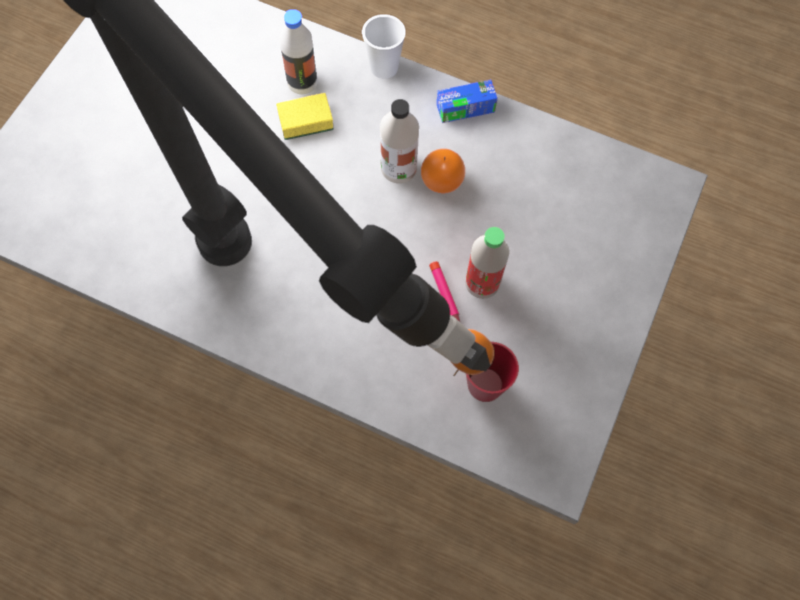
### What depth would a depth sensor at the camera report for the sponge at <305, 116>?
roughly 1.55 meters

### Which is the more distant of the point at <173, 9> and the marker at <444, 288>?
the point at <173, 9>

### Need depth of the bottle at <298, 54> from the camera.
roughly 1.50 meters

